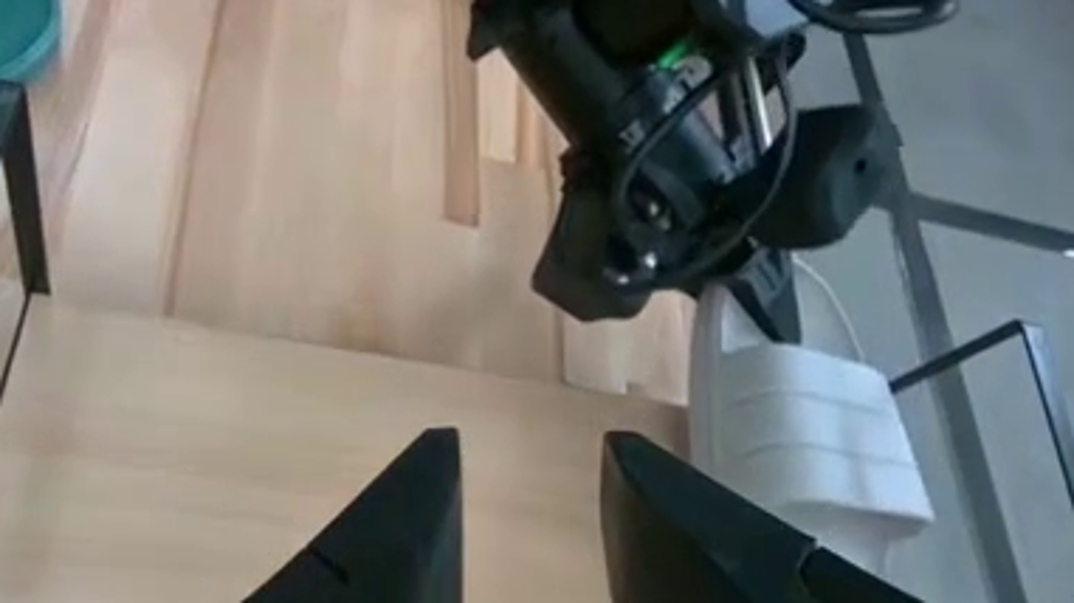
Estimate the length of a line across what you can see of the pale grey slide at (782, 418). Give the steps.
Real size ~ 11.7 cm
Edge pixels: (691, 367), (929, 501)
Apparent size = sqrt((929 - 691)**2 + (501 - 367)**2) = 273 px
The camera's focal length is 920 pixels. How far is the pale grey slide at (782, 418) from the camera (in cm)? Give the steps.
Distance = focal length * real size / apparent size = 920 * 11.7 / 273 = 39.4 cm
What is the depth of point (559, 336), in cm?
52.3
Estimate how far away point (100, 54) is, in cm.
50.1
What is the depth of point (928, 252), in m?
2.011
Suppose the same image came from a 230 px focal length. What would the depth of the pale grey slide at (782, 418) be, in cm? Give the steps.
Distance = focal length * real size / apparent size = 230 * 11.7 / 273 = 9.9 cm
